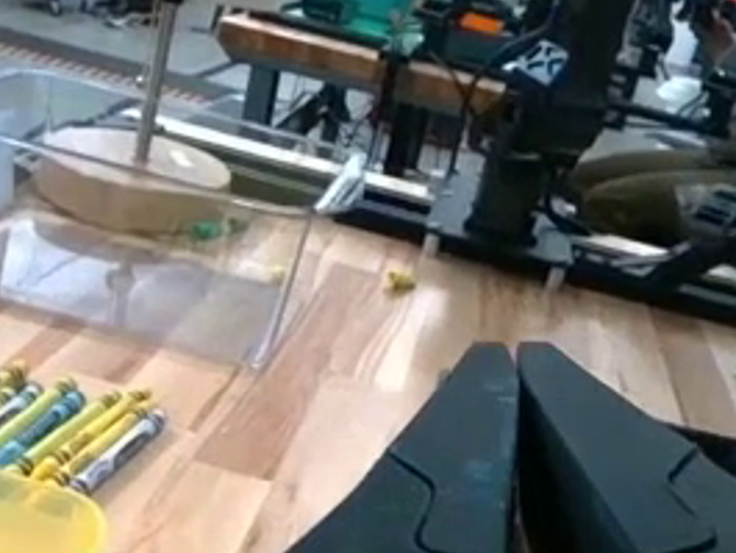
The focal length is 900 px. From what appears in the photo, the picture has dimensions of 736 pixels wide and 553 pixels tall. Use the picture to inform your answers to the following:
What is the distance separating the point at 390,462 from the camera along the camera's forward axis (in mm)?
74

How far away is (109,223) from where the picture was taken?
0.498 meters

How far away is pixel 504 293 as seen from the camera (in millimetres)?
702

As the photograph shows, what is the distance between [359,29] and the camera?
6.535ft

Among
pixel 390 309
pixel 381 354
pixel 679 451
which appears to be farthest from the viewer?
pixel 390 309

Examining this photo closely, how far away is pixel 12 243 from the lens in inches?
20.27

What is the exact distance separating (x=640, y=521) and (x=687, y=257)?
727 mm

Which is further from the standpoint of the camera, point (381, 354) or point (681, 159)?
point (681, 159)

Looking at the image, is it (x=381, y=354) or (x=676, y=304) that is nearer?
(x=381, y=354)

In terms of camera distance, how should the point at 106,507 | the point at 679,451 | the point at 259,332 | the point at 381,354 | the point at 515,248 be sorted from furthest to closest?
the point at 515,248 → the point at 381,354 → the point at 259,332 → the point at 106,507 → the point at 679,451

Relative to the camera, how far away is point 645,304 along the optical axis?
74.5 centimetres

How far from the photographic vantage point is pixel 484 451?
76mm

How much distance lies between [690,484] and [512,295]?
638mm

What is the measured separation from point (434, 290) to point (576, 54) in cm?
21.2

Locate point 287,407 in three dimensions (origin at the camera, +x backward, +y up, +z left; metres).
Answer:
(-0.483, -0.068, 0.041)

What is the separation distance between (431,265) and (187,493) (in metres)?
0.363

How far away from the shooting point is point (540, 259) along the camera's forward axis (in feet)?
2.412

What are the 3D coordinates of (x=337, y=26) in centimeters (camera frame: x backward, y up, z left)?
(-198.1, 55.4, 6.5)

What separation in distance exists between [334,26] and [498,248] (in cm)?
135.0

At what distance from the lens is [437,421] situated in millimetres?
82

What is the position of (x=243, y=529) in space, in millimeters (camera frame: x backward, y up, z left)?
(-384, -105, 51)

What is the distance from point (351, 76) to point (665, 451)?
171.8 cm
